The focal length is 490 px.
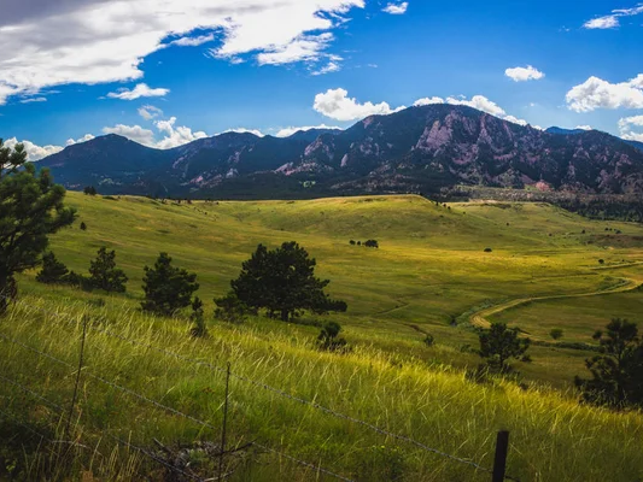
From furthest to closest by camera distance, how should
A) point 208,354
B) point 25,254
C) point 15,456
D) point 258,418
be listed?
1. point 25,254
2. point 208,354
3. point 258,418
4. point 15,456

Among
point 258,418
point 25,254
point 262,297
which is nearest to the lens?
point 258,418

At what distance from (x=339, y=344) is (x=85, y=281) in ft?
134

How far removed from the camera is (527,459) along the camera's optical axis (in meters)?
6.11

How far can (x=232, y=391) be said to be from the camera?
704 centimetres

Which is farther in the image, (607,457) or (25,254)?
(25,254)

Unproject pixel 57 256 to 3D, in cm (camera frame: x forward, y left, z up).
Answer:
(7597, 4127, -240)

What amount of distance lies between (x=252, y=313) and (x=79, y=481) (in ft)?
157

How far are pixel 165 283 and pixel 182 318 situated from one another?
1952 centimetres

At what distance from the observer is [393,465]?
5451 mm

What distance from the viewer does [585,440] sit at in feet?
24.3

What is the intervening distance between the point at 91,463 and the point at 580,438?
6.85 m

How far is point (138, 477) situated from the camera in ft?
16.4

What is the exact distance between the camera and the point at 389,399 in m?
7.83

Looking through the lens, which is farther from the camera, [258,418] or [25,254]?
[25,254]

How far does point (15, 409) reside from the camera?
19.4ft

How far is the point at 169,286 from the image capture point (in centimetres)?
3945

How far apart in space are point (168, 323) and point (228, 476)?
38.9 ft

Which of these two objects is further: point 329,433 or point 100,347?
point 100,347

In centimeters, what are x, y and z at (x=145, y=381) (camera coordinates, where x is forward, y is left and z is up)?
(731, 265, -212)

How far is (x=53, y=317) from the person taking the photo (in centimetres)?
1032

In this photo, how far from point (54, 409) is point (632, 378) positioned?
37.9m

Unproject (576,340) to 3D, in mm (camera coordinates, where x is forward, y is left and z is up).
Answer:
(74829, -38991, -15291)
